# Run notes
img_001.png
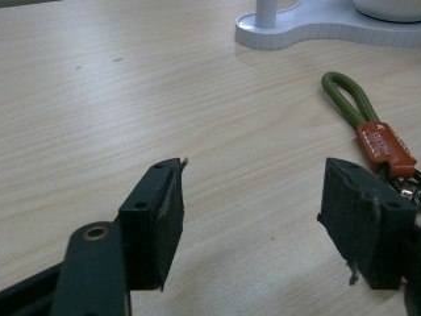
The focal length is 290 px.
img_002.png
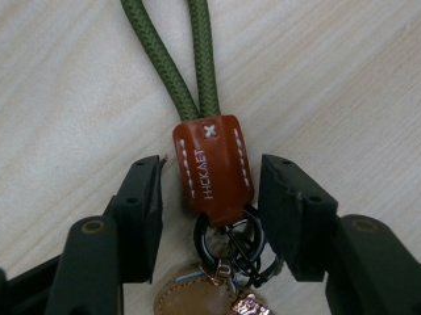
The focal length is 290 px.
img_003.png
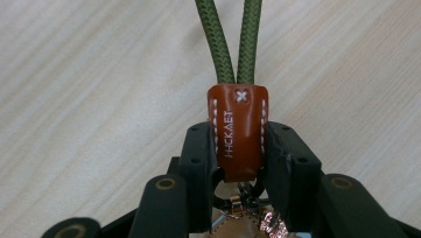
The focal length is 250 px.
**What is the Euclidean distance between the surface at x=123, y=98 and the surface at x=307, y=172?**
3.9 inches

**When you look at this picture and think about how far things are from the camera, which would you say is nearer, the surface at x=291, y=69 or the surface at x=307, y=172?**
the surface at x=307, y=172

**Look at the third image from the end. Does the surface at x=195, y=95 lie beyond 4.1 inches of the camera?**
yes

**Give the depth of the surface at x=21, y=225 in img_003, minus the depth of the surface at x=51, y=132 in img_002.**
1.0 inches

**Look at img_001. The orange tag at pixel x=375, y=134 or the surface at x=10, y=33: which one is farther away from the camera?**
the surface at x=10, y=33

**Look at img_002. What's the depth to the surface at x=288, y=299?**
4.7 inches

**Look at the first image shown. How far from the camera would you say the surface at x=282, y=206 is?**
5.5 inches

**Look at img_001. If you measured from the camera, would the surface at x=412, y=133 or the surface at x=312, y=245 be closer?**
the surface at x=312, y=245

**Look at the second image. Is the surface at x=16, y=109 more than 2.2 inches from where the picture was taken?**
yes

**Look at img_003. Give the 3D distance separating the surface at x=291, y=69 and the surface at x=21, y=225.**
6.4 inches

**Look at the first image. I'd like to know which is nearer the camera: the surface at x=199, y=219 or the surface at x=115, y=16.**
the surface at x=199, y=219

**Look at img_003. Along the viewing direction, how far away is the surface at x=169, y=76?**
5.3 inches

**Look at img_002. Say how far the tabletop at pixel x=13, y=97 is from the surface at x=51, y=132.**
0.8 inches

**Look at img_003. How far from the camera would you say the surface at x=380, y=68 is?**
5.2 inches

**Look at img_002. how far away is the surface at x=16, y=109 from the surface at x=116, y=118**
1.5 inches

